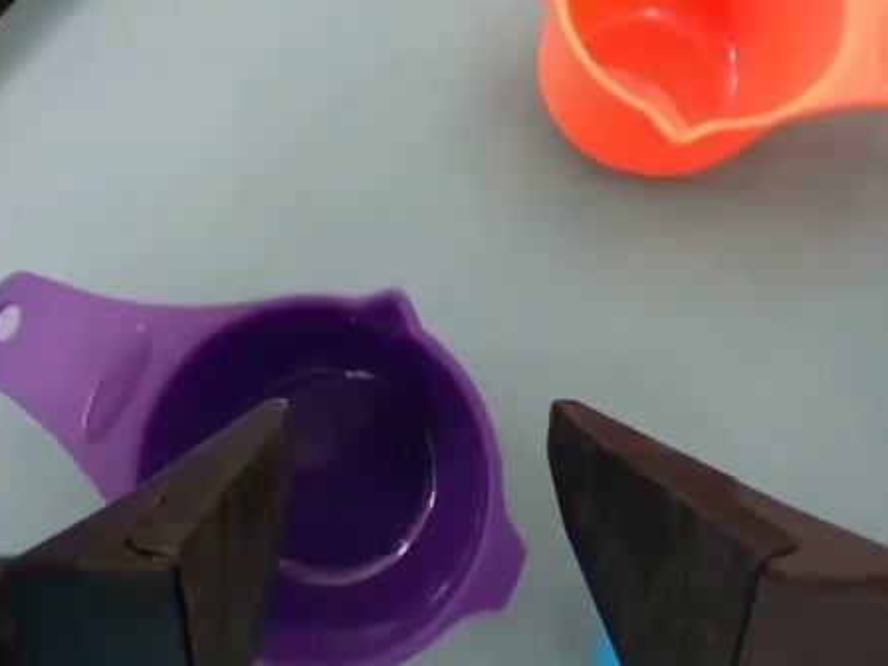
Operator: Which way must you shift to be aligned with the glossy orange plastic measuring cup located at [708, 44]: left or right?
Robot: right
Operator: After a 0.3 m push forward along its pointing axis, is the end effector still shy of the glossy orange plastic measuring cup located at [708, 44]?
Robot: nope
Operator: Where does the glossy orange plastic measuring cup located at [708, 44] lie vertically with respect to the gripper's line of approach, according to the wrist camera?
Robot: 0.068 m up
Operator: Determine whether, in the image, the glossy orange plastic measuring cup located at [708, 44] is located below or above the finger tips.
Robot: above
